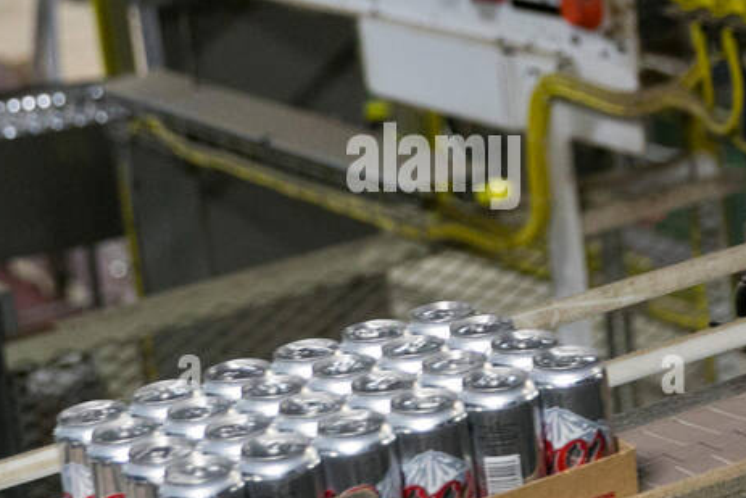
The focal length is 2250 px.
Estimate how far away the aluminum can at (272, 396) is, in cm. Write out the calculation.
Endpoints: (240, 390), (303, 390)
Actual size ≈ 8.5 cm
Apparent size = 303 - 240 = 63 px
Distance from the camera = focal length * actual size / apparent size = 2250 * 8.5 / 63 = 303.6 cm
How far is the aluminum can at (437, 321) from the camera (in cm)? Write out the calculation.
Endpoints: (407, 329), (476, 311)
Actual size ≈ 10.5 cm
Apparent size = sqrt((476 - 407)^2 + (329 - 311)^2) = 71 px
Distance from the camera = focal length * actual size / apparent size = 2250 * 10.5 / 71 = 332.7 cm
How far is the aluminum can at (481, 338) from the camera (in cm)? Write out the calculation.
Endpoints: (449, 328), (514, 328)
Actual size ≈ 9.2 cm
Apparent size = 514 - 449 = 65 px
Distance from the camera = focal length * actual size / apparent size = 2250 * 9.2 / 65 = 318.5 cm
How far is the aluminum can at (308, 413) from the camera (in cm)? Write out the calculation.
Endpoints: (272, 425), (344, 400)
Actual size ≈ 10.0 cm
Apparent size = sqrt((344 - 272)^2 + (425 - 400)^2) = 76 px
Distance from the camera = focal length * actual size / apparent size = 2250 * 10.0 / 76 = 296.1 cm
